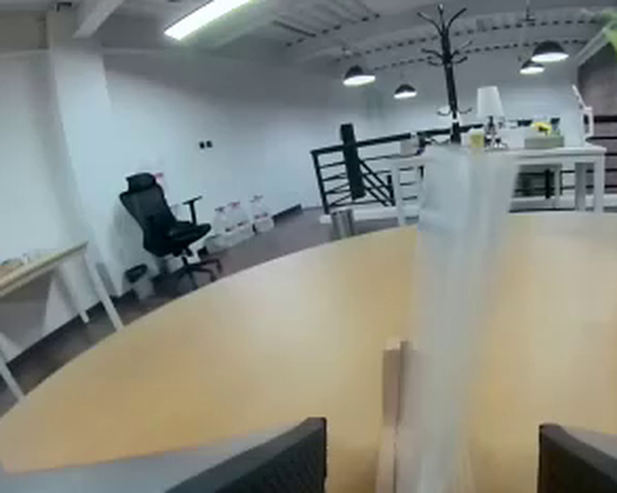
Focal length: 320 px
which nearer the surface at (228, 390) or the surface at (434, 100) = The surface at (228, 390)
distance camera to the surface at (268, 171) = 5.72 metres
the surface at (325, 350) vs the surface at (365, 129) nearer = The surface at (325, 350)
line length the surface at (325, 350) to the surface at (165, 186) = 4.44 metres
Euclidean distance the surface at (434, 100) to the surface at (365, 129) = 1.44 metres
